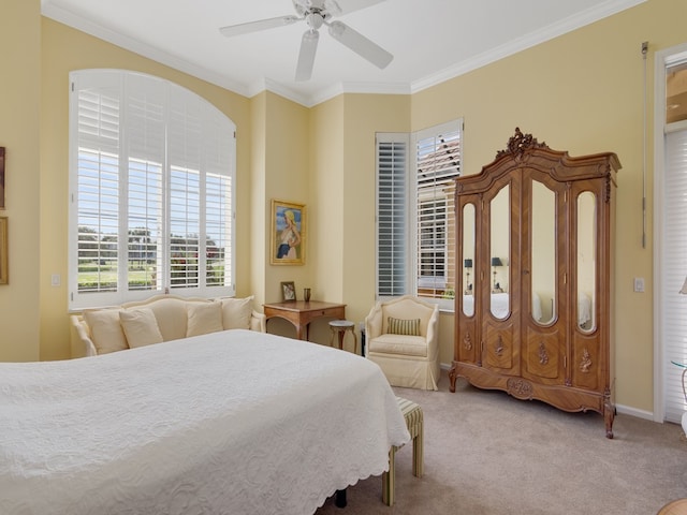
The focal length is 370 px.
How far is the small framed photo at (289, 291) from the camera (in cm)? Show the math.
Endpoints: (288, 281), (288, 302)
Actual size: about 27.6 cm
Size in pixels = 302 - 281 = 21 px
Distance from the camera = focal length * actual size / size in pixels = 370 * 27.6 / 21 = 486.3 cm
